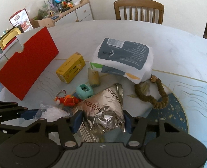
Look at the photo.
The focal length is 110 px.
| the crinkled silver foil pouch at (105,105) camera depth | 0.124 m |
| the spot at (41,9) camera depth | 0.644 m |
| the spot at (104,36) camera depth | 0.340 m |
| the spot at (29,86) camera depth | 0.250 m |
